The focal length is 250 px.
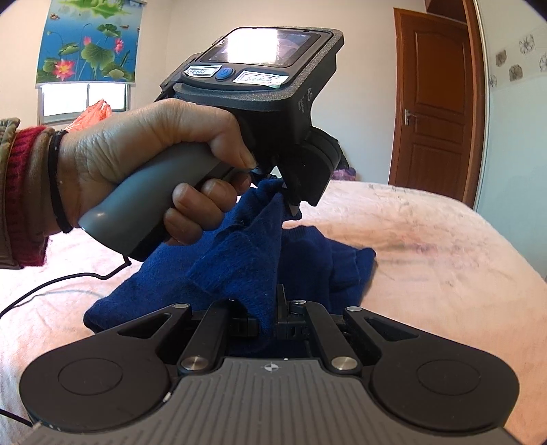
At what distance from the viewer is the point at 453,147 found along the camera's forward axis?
1.908m

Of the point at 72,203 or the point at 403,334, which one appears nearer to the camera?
the point at 403,334

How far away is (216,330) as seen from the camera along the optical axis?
72 millimetres

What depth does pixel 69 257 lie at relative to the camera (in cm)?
29.8

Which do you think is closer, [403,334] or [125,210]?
[403,334]

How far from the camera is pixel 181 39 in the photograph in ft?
8.048

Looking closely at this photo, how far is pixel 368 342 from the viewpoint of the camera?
0.066 m

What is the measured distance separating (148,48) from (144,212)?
3.292 meters

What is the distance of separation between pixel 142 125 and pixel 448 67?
277.2 cm

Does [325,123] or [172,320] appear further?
[325,123]

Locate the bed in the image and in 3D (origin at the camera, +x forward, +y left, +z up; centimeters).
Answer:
(427,240), at (37.6, -26.8, -2.1)

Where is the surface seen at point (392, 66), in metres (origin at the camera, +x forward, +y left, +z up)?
(1.892, -1.173, 1.567)

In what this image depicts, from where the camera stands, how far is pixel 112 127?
0.380 feet

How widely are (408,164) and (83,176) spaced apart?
8.314 feet

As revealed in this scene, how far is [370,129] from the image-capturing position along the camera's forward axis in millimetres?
2196

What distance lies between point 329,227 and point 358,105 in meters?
2.215

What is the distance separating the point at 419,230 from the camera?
413 millimetres

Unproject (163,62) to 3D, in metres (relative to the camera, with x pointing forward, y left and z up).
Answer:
(2.504, 1.378, 2.102)
